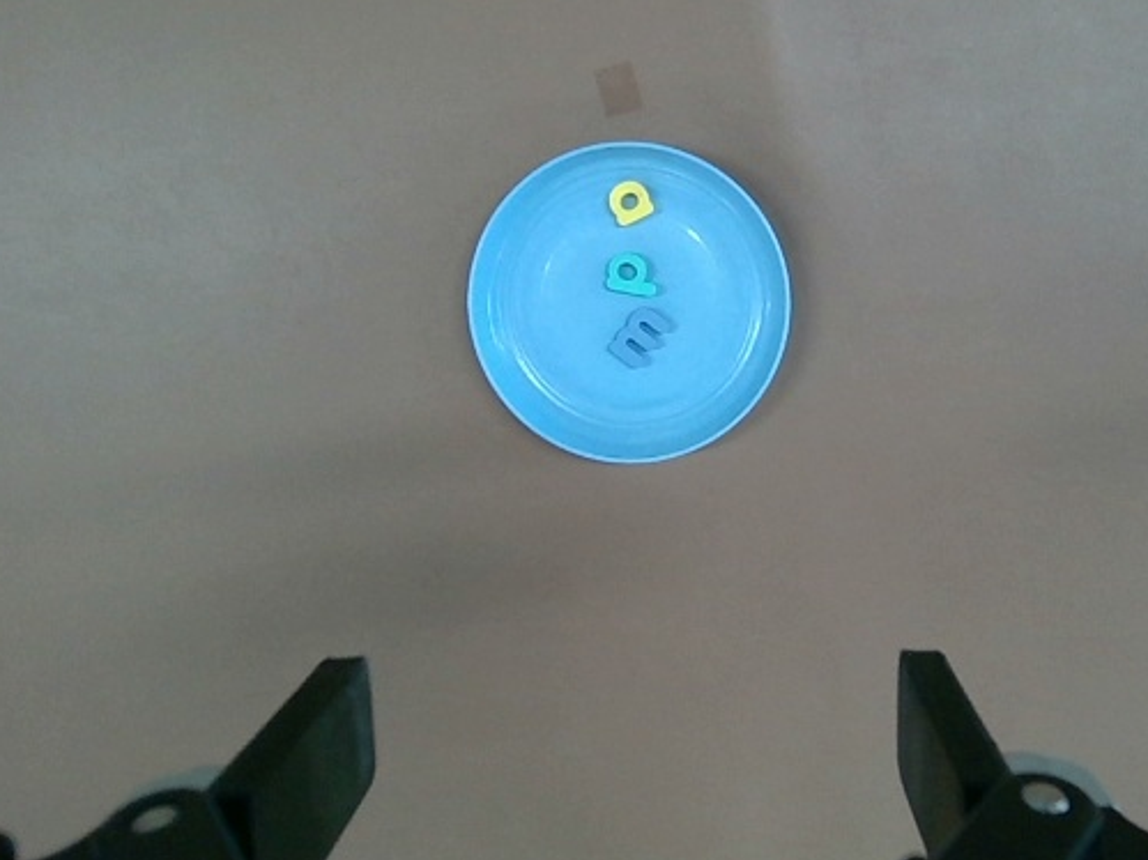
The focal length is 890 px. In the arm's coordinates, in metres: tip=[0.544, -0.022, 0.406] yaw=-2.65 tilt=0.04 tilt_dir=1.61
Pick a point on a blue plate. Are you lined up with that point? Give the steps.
Blue plate: pixel (638, 369)
Spot straight below the gripper: (690, 354)
Gap right in the picture ≈ -0.033 m
Gap up in the picture ≈ -0.008 m
Picture right, in the arm's axes = (cos(yaw), sin(yaw)) = (cos(-2.65), sin(-2.65)) = (-0.882, -0.472)
Picture up, in the arm's axes = (-sin(yaw), cos(yaw)) = (0.472, -0.882)
Move = gap right × picture right + gap up × picture up = -0.033 × (-0.882, -0.472) + (-0.008) × (0.472, -0.882) = (0.025, 0.023) m
Target = tip + move = (0.544, -0.022) + (0.025, 0.023) = (0.569, 0.001) m
Length of the move = √(0.025² + 0.023²) = 0.034 m
Lined up (within 0.02 m)? 0.034 ≥ 0.02, so no
